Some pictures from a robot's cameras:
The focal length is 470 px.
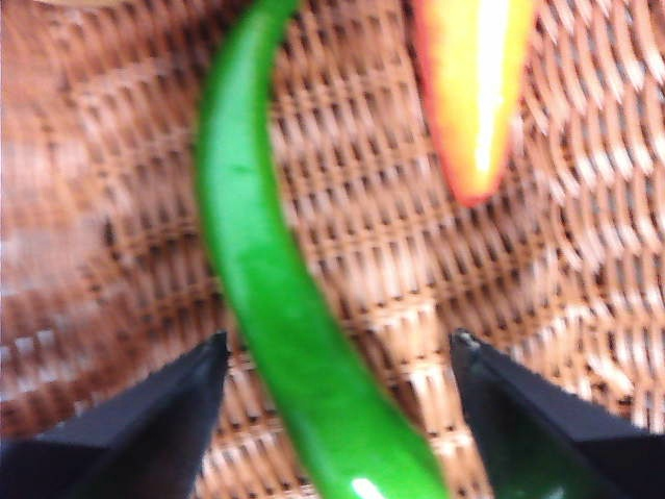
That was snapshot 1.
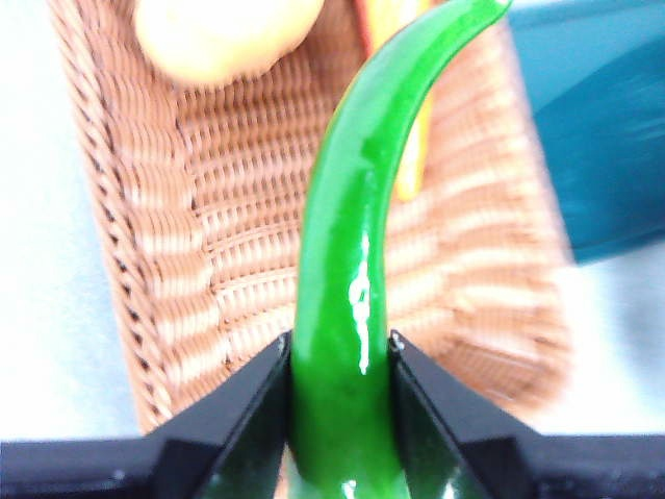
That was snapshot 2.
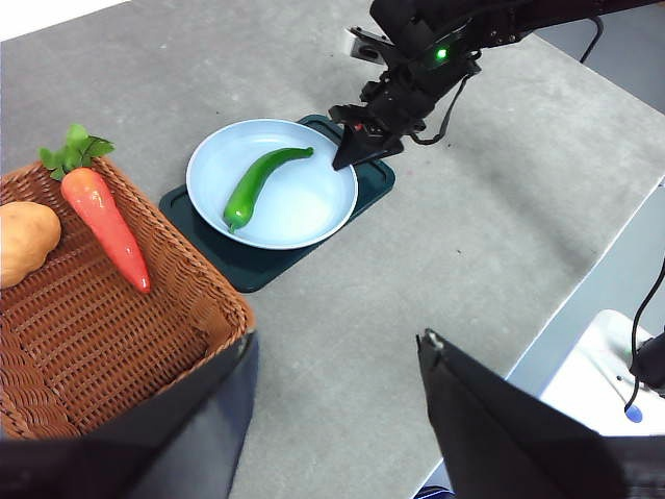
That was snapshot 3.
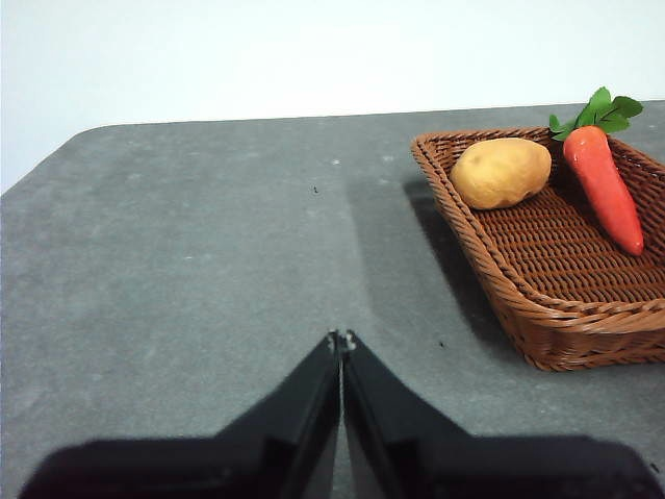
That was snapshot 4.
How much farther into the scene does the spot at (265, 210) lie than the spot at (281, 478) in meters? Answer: ~0.403m
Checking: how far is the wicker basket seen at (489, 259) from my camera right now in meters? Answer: ~0.271m
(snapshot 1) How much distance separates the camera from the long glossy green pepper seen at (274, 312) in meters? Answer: ~0.116m
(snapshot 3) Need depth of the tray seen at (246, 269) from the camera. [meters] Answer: ~0.515m
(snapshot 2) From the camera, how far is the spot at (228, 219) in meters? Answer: ~0.263m
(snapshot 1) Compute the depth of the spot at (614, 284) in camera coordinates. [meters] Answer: ~0.140m
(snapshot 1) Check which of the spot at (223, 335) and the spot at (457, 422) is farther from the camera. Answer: the spot at (457, 422)
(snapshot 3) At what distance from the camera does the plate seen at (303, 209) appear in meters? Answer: ~0.575m
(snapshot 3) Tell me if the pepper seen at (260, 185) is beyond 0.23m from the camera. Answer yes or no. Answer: yes
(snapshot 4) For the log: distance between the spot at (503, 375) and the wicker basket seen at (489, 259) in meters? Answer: ~0.070m
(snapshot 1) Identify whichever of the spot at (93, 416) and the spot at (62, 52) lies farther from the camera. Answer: the spot at (62, 52)
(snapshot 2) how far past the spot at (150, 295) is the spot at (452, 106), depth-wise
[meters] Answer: ~0.037m
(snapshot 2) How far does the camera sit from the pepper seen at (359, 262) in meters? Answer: ~0.106m
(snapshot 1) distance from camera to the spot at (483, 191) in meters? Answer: ~0.138m
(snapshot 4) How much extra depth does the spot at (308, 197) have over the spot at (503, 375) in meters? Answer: ~0.213m
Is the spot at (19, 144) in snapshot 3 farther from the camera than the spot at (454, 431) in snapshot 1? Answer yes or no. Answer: yes
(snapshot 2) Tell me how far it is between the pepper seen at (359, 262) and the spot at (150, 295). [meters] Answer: ~0.140m
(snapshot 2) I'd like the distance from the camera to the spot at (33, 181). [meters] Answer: ~0.267m
